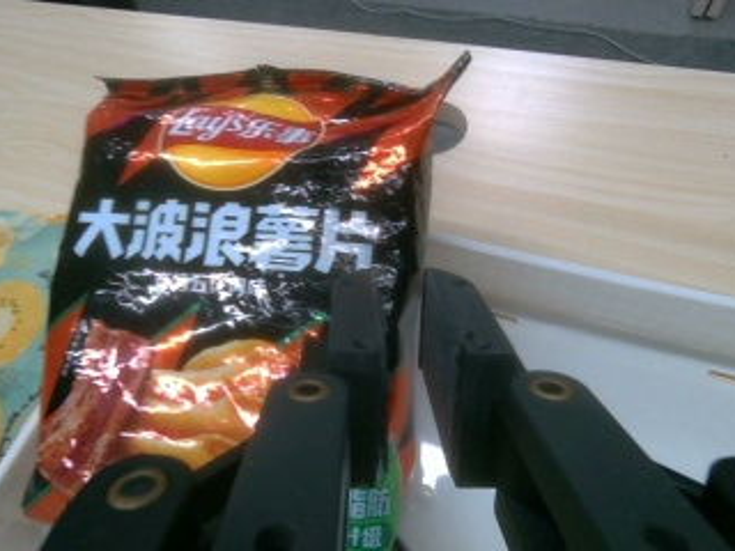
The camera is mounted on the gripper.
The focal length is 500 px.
Point (x=148, y=157) vs the tabletop at (x=449, y=122): is the first one nearer the camera?
[1] No
[2] Yes
Answer:
2
Point (x=313, y=92) vs point (x=460, y=446): is the first one nearer the camera?
[1] No
[2] Yes
Answer:
1
Point (x=655, y=425) vs point (x=136, y=56): is the first one nearer the camera?
[1] Yes
[2] No
Answer:
1
For this image, determine the depth of point (x=1, y=352).
[1] 0.254 metres
[2] 0.408 metres
Answer:
1
Depth of point (x=694, y=182) from the viewer?
[1] 0.145 metres
[2] 0.266 metres
[3] 0.079 metres
Answer:
2
How far off is the tabletop at (x=449, y=122) from point (x=313, y=92)?
[1] 0.139 metres
[2] 0.269 metres
[3] 0.072 metres
[4] 0.523 metres
Answer:
1
